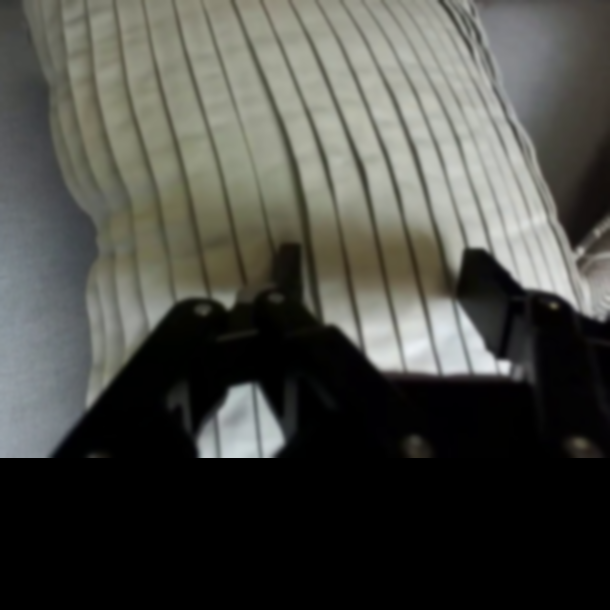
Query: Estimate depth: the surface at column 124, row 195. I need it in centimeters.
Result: approx. 19.4 centimetres
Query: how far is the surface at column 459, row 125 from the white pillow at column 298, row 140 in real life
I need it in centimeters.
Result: approx. 8.5 centimetres
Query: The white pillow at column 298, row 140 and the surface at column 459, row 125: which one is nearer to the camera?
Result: the white pillow at column 298, row 140
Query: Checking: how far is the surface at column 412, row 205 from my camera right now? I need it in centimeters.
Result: approx. 19.7 centimetres
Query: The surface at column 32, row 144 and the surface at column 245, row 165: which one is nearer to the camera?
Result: the surface at column 245, row 165
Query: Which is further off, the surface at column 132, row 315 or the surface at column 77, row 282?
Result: the surface at column 77, row 282
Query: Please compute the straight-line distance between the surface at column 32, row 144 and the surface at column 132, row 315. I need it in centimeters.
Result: approx. 18.0 centimetres
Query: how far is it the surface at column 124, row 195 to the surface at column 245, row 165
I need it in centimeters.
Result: approx. 5.4 centimetres
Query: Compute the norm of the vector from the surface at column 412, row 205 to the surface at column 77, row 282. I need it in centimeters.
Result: approx. 20.0 centimetres
